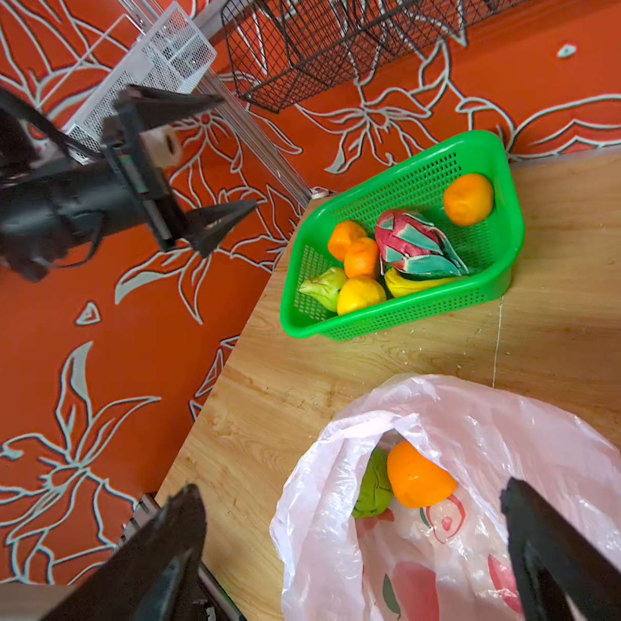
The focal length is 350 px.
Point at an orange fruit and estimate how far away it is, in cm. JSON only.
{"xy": [468, 197], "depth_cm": 51.4}
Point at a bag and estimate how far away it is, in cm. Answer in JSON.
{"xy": [413, 565], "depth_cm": 36.1}
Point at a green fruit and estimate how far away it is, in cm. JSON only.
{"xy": [375, 497], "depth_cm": 38.8}
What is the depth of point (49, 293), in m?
0.57
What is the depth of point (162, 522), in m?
0.08
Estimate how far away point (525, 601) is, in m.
0.08
